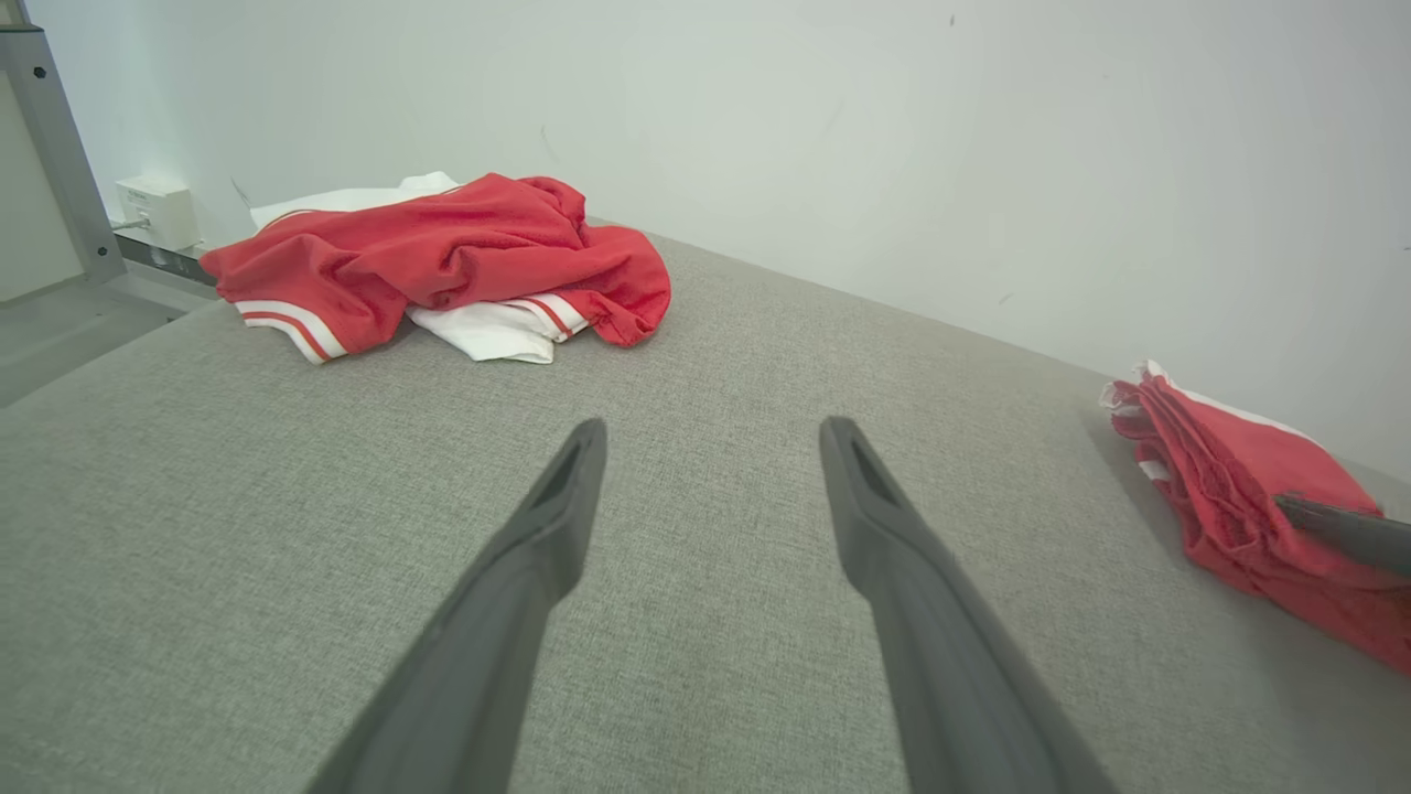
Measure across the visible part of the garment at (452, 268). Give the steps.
Real size ≈ 24.3 cm
Opposite edges: (205, 268), (665, 268)
Size in the image = 665 - 205 = 460 px
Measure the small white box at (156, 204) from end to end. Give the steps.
Real size ≈ 10.3 cm
Opposite edges: (150, 176), (167, 248)
Size in the image = sqrt((167 - 150)^2 + (248 - 176)^2) = 74 px
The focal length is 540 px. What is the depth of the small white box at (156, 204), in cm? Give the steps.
Depth = focal length * real size / size in the image = 540 * 10.3 / 74 = 75.2 cm
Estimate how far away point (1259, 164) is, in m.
0.517
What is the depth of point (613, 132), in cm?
61.4
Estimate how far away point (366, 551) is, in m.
0.194
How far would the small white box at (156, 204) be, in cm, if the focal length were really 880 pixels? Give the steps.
Depth = focal length * real size / size in the image = 880 * 10.3 / 74 = 122.5 cm
